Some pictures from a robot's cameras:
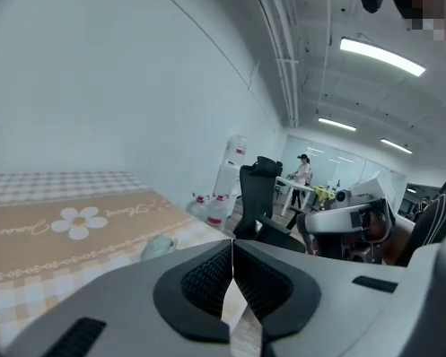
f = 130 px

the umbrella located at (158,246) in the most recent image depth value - 28 centimetres
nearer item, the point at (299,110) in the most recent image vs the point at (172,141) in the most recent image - The point at (172,141) in the most recent image
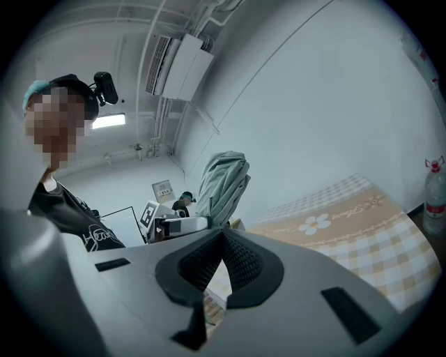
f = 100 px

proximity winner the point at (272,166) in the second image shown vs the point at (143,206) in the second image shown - The point at (272,166) in the second image shown
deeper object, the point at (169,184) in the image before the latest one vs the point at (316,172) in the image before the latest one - The point at (316,172) in the image before the latest one
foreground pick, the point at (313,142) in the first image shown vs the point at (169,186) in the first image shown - The point at (169,186) in the first image shown
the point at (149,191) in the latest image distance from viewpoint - 225 centimetres
